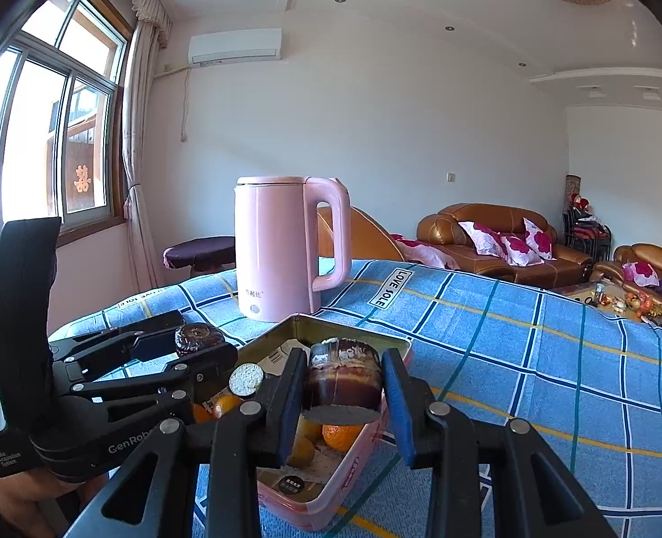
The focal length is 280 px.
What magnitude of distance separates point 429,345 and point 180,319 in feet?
1.179

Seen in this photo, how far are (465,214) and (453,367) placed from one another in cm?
246.4

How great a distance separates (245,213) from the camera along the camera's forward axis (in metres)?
0.379

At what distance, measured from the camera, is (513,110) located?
2428 millimetres

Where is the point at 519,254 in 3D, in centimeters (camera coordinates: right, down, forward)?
(164.9, -15.5, 199.5)

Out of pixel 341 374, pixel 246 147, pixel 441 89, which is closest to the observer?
pixel 341 374

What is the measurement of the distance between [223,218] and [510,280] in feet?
7.781

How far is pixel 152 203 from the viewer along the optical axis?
6.353 feet

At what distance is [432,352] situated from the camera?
30.6cm

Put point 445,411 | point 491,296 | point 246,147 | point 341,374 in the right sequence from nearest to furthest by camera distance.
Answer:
1. point 445,411
2. point 341,374
3. point 491,296
4. point 246,147

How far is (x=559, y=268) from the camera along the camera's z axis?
6.515 ft

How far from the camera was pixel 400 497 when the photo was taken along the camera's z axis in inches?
5.38

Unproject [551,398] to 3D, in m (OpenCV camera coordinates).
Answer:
(0.233, 0.133, 0.195)

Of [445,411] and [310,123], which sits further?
[310,123]

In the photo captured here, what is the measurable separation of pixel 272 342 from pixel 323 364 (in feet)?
0.688

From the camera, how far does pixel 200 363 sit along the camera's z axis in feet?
0.459

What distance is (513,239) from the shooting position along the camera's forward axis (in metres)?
2.167

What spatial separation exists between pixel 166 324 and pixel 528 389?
48.3cm

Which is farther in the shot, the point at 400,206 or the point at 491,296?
the point at 400,206

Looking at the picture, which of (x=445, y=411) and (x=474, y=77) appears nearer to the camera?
(x=445, y=411)

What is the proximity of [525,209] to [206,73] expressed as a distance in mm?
3778

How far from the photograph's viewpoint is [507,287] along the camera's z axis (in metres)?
0.358

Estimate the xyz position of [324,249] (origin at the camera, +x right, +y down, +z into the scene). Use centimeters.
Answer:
(-3.2, -9.2, 126.4)
